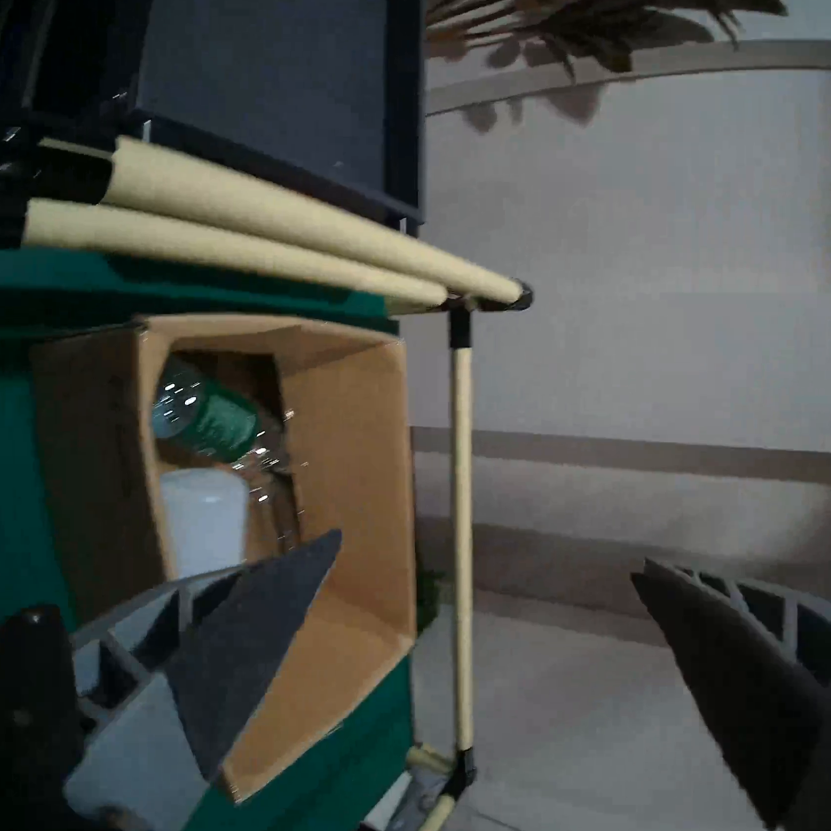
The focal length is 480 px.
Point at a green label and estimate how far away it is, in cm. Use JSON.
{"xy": [224, 428], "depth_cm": 36.5}
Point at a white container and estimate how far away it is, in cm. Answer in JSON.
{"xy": [206, 502], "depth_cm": 34.3}
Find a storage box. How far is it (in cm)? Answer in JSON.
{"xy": [338, 377], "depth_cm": 43.2}
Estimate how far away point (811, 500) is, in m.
1.70
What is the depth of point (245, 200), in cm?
21.4
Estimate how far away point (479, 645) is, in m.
2.33
